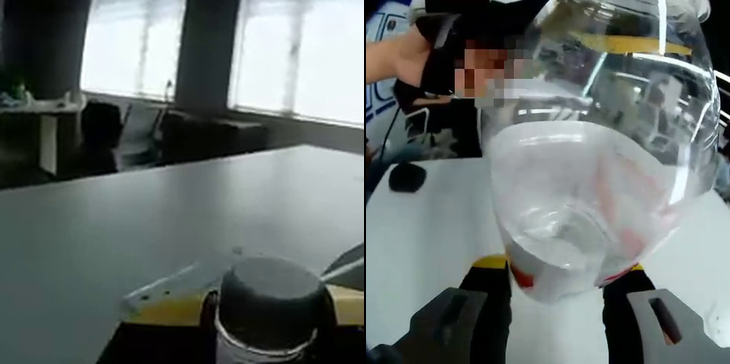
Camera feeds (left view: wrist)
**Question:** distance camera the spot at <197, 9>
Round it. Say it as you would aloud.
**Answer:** Three hundred twenty-three centimetres

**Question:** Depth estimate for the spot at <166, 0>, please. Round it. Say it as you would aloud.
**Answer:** Three hundred fifty-three centimetres

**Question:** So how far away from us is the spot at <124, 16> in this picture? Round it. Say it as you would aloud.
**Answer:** Three hundred ninety-four centimetres

